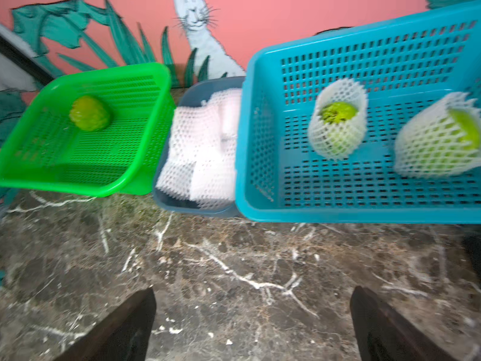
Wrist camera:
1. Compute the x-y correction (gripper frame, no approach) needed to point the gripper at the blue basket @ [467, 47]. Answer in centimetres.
right: 30.0 centimetres, up: 12.3 centimetres
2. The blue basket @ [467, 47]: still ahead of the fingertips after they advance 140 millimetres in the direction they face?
yes
